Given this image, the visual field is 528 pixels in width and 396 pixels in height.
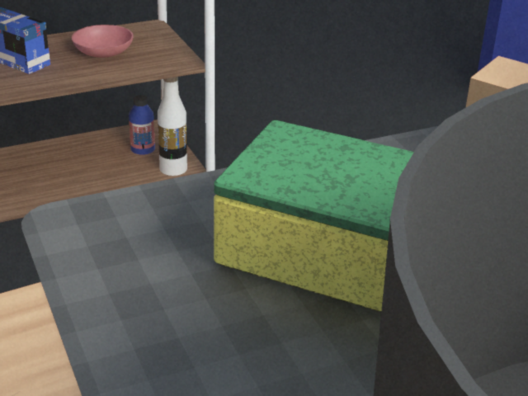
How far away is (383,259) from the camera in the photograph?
330mm

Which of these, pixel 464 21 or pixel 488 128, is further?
pixel 464 21

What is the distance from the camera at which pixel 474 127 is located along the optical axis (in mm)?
243

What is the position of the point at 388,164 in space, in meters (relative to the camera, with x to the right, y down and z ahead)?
(0.051, -0.014, 0.361)

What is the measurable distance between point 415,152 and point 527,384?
0.129 metres

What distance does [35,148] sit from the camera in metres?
2.004

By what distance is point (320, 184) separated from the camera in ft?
1.139

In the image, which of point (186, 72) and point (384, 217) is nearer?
point (384, 217)

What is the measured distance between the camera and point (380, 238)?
327mm

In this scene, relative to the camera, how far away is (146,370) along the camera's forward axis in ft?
1.034

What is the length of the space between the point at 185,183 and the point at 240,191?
84 mm

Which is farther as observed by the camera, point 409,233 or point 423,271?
point 423,271

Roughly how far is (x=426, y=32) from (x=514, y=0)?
0.529 m

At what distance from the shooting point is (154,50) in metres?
1.856

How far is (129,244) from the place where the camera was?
1.242 ft

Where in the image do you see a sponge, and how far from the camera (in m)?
(309,211), 0.333 m

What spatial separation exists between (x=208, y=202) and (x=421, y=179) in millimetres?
199

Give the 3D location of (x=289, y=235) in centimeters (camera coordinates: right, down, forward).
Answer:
(1.0, 1.5, 34.3)
